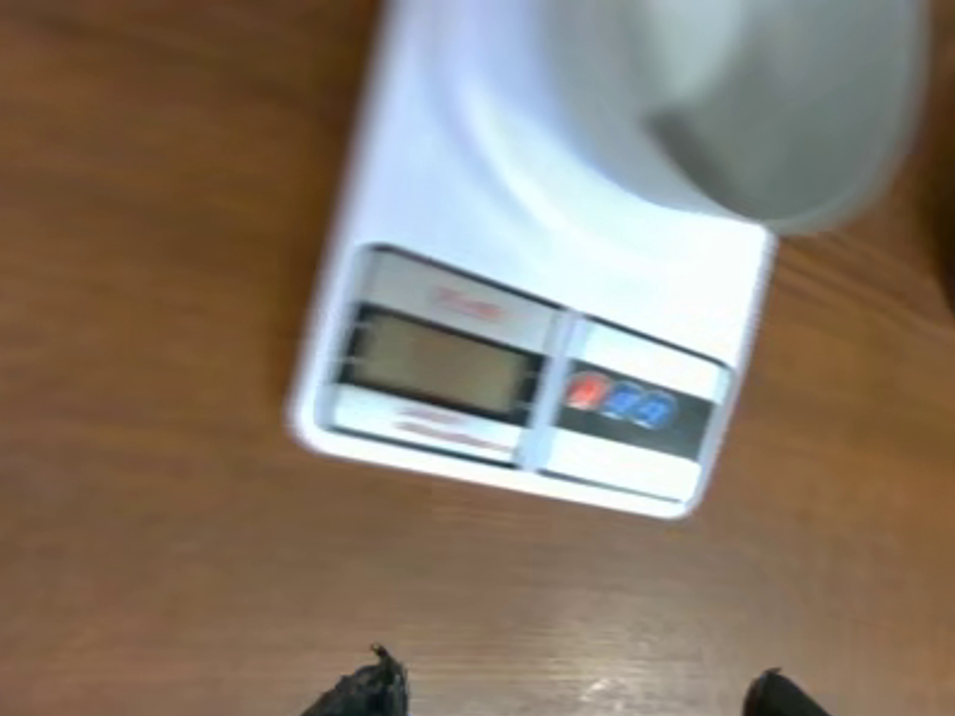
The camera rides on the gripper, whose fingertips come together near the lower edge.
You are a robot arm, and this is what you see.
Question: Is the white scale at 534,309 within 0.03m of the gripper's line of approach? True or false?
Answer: True

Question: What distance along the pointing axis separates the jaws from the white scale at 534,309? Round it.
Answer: 17cm

